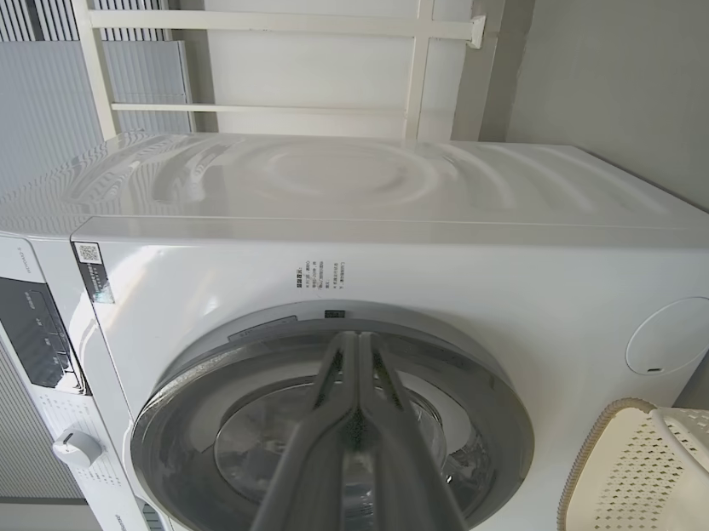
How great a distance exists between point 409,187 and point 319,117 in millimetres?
680

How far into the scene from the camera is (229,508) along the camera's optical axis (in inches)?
20.45

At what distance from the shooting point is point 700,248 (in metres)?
0.38

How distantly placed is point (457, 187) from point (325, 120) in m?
0.68

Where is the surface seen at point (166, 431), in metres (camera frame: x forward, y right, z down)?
(0.419, -0.195, 0.173)

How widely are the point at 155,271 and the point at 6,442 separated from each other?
5.429 ft

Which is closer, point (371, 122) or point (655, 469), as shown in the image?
point (655, 469)

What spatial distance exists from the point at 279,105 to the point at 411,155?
58.5 centimetres

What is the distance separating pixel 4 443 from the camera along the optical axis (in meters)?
1.43

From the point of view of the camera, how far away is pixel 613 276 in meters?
0.39

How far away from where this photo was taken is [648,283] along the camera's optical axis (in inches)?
15.48

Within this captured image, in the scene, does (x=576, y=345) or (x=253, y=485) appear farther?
(x=253, y=485)

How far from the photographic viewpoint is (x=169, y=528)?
0.57m

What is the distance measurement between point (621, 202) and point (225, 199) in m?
0.43

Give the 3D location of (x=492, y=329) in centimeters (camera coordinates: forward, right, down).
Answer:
(41.4, 13.8, 6.5)

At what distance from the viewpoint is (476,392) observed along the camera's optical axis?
386mm

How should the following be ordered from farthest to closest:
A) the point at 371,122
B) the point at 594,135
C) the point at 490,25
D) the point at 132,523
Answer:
the point at 371,122, the point at 490,25, the point at 594,135, the point at 132,523

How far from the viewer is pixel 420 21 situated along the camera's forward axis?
0.96m

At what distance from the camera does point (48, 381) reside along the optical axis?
1.448 ft

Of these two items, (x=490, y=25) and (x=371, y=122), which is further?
(x=371, y=122)

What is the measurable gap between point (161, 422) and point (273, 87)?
2.855ft

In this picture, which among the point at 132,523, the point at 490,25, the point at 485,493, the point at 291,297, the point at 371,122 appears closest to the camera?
the point at 291,297

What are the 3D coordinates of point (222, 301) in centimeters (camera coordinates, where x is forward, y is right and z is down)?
(38.8, -12.4, 3.5)
